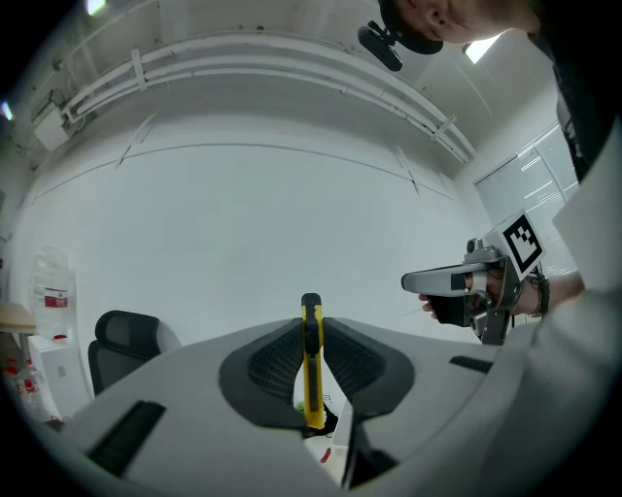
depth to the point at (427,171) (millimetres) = 1443
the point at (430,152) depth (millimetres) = 1792
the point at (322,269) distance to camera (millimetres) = 674
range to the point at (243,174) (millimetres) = 713
